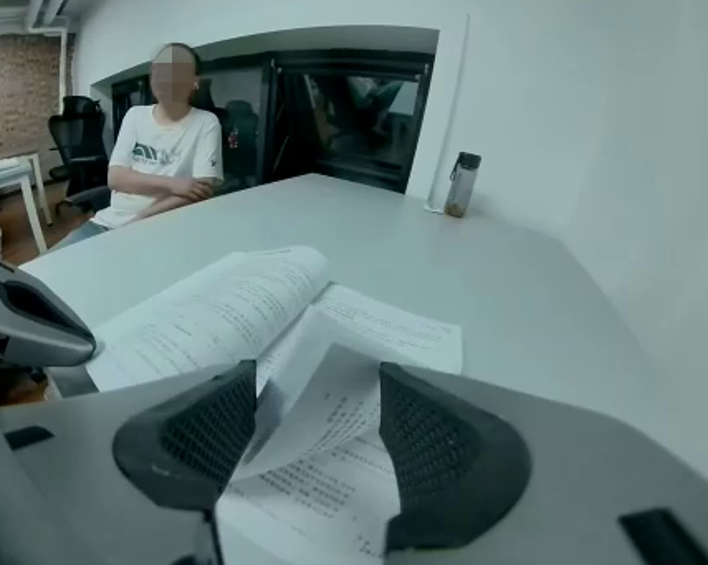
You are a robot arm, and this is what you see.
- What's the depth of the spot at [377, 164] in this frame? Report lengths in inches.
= 47.2
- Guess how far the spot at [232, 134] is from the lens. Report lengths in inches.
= 53.1
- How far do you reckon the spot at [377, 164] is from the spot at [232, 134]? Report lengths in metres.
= 1.016
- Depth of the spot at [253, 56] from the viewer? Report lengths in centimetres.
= 102.0
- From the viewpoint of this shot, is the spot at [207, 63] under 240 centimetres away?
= yep
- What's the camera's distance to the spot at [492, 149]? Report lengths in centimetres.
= 73.2
